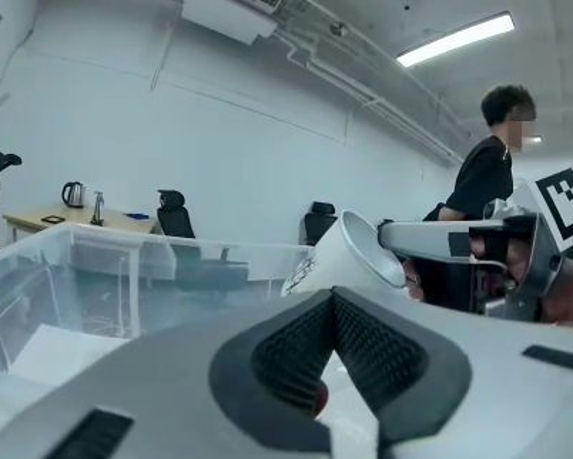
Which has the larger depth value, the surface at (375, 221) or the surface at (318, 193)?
The surface at (375, 221).
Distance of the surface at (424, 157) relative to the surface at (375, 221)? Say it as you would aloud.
Two hundred seven centimetres.
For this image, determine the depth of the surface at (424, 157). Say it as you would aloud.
Three hundred eighty-nine centimetres.
